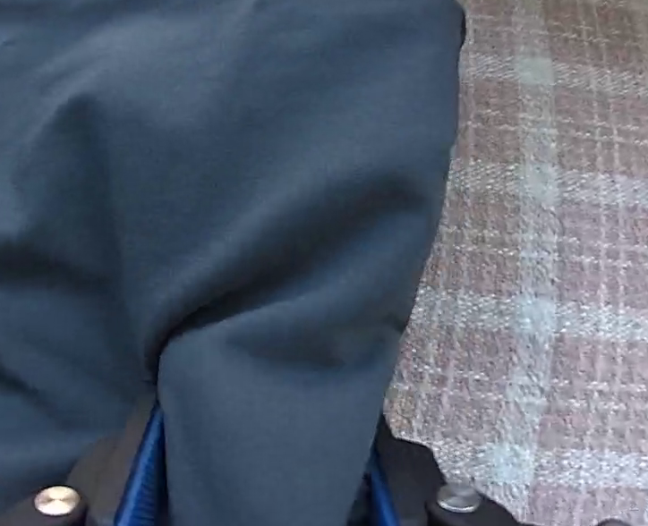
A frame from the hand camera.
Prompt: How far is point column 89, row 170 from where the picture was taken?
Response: Point column 89, row 170 sits about 0.124 meters away.

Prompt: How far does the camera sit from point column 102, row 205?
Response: Close to 0.123 meters.

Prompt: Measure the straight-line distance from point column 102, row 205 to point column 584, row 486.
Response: roughly 0.138 meters

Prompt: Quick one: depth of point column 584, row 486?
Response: Around 0.120 meters.

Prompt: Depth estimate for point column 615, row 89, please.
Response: Maybe 0.152 meters.

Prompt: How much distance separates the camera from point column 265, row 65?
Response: Approximately 0.121 meters.

